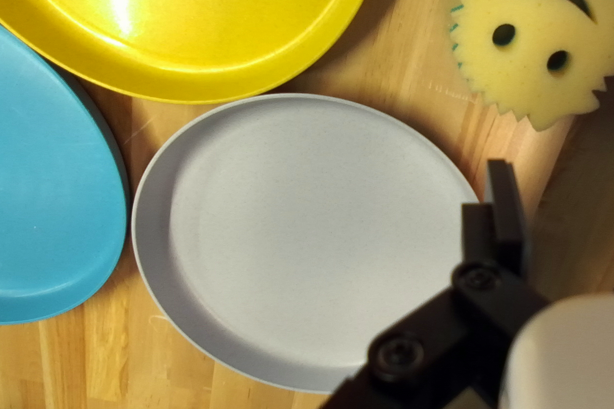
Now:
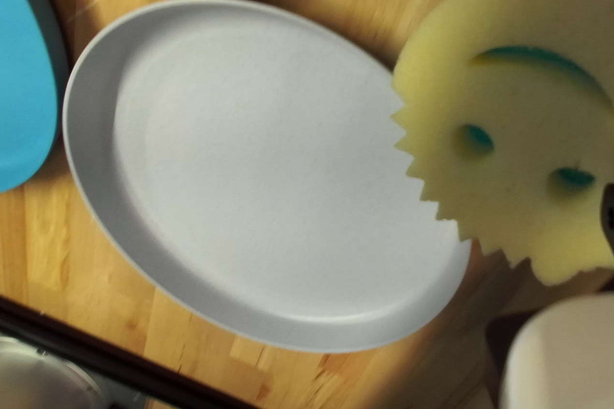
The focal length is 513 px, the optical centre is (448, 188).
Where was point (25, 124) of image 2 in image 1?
[87, 242]
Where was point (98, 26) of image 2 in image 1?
[154, 142]
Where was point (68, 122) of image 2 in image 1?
[135, 226]
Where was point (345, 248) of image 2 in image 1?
[385, 286]
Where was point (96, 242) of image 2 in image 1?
[154, 341]
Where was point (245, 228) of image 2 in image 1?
[294, 290]
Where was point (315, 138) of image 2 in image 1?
[347, 194]
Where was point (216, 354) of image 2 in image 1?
out of view
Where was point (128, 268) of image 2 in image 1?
[186, 358]
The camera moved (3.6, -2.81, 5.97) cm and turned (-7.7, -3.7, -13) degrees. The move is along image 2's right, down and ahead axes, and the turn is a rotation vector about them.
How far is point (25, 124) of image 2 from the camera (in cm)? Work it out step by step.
In image 1: (87, 242)
Lens distortion: small
Without the rotation = (87, 242) rotated by (7.7, 3.7, 13) degrees = (137, 97)
Disparity in x = 137 - 25 = 112 px
Pixels from centre = 137 - 448 = -311 px
Depth = (focal length × move right - pixels from centre × move ahead) / disparity = (513 × 3.6 - (-311) × 5.97) / 112 = (1846.8 - (-1856.67)) / 112 = 3703.47 / 112 = 33.1 cm
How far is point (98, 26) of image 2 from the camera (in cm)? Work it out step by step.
In image 1: (154, 142)
Lens distortion: small
Without the rotation = (154, 142) rotated by (7.7, 3.7, 13) degrees = (214, 13)
Disparity in x = 214 - 98 = 116 px
Pixels from centre = 214 - 448 = -234 px
Depth = (focal length × move right - pixels from centre × move ahead) / disparity = (513 × 3.6 - (-234) × 5.97) / 116 = (1846.8 - (-1396.98)) / 116 = 3243.78 / 116 = 28.0 cm
